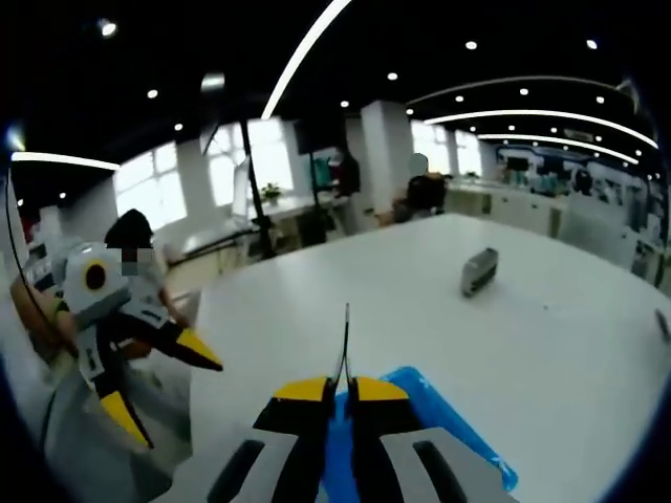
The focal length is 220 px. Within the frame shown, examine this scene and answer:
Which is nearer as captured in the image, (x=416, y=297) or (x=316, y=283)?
(x=416, y=297)

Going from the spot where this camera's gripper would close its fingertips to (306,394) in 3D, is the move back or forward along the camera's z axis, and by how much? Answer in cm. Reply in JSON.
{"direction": "back", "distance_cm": 4.7}

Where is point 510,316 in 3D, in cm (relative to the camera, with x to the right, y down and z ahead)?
(30.1, 8.8, 29.9)

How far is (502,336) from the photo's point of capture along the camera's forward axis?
0.27m

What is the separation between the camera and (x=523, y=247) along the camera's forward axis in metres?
0.55

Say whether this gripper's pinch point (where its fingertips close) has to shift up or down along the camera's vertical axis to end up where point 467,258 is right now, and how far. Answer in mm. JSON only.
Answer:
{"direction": "up", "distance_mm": 85}

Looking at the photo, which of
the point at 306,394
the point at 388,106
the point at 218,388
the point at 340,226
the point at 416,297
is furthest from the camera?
the point at 388,106

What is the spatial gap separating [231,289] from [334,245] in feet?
1.26

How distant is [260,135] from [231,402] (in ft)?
13.90

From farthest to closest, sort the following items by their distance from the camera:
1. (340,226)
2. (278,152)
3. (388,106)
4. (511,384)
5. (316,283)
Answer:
(278,152) > (388,106) > (340,226) > (316,283) > (511,384)

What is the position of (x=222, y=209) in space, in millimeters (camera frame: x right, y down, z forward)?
(-2074, -1034, 3502)

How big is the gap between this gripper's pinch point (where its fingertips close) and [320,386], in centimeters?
4.3

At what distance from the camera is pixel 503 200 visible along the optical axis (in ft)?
6.15

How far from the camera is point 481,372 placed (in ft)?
0.73

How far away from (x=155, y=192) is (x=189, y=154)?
3.083 feet

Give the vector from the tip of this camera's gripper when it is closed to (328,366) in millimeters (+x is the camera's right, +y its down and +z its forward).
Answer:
(-18, 76, 161)

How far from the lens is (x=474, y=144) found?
182.33 inches

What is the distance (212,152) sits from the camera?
3.11 m

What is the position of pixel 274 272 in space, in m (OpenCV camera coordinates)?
(-0.184, 0.018, 0.617)

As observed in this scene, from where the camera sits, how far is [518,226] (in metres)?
1.78

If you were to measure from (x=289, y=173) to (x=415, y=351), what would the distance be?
4.07m

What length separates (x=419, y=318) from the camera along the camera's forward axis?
354 mm

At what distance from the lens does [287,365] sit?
293mm

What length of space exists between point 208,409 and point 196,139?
4.36 meters

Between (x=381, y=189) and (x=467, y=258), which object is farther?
(x=381, y=189)

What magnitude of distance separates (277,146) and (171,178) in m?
2.08
